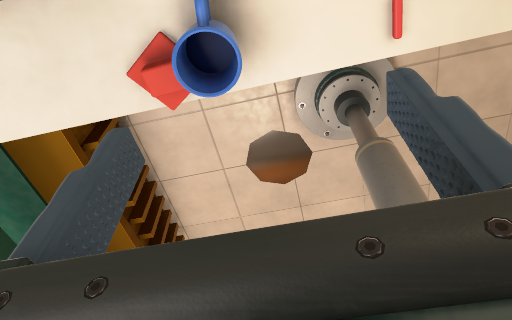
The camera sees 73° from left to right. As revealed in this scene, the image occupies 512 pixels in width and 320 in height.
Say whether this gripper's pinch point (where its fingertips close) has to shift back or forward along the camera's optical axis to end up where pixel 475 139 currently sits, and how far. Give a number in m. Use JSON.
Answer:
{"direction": "back", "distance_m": 0.059}

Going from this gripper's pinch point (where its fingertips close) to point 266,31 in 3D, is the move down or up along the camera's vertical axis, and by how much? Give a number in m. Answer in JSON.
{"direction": "up", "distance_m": 0.126}

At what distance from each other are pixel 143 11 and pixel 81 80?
118 mm

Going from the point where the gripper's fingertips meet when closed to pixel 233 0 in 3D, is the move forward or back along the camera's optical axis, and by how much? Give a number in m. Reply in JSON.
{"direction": "forward", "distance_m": 0.217}

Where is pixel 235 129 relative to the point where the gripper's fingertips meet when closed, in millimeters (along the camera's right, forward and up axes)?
(-84, 1275, 108)

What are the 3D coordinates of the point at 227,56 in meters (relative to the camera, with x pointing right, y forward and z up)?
(-0.032, 0.394, 0.117)

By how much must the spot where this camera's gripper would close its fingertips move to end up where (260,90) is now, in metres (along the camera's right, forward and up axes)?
(0.017, 1.177, 0.248)

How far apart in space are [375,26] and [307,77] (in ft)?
2.890

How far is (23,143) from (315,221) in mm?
1212

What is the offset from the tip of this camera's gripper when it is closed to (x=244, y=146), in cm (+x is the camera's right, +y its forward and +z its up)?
(-4.9, 132.3, 4.0)

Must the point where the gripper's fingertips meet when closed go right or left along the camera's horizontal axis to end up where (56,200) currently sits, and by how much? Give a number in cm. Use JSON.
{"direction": "left", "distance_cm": 6.7}

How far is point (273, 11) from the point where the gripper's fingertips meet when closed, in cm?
26.6

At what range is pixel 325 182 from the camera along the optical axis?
5.220 feet

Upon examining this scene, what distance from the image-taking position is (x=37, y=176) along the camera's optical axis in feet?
3.668

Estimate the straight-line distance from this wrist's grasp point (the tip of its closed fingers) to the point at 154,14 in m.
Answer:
0.286

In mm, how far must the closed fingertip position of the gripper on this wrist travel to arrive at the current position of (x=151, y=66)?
275

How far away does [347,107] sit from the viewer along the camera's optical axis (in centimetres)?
118.4

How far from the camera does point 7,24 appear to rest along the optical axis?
381 millimetres

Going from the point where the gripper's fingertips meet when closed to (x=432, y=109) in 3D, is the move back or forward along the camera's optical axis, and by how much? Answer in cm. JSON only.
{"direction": "back", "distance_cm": 4.3}

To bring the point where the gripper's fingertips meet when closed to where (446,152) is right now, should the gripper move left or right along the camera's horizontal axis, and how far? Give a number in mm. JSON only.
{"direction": "right", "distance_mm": 52}
